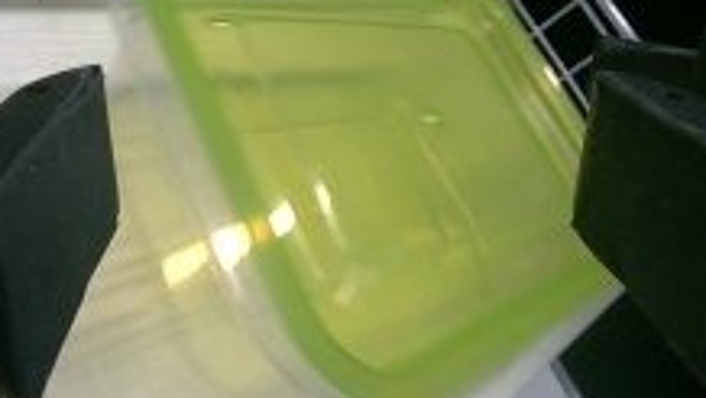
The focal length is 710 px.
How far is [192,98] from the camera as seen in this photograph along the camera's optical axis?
128 millimetres

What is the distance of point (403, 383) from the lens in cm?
12.7

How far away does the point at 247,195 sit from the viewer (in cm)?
12.5

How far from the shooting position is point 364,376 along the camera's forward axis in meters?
0.122

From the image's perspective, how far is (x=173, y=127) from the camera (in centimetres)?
13.2

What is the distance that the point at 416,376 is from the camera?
12.9cm

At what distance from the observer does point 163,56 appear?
0.426ft

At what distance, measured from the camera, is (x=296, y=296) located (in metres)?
0.122

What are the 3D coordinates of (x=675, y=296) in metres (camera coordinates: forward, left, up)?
(0.089, -0.039, -0.012)

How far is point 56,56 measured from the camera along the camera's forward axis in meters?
0.170

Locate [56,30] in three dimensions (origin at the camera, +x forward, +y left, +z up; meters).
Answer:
(0.170, 0.075, 0.043)

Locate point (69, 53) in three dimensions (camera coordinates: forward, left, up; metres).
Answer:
(0.173, 0.073, 0.037)
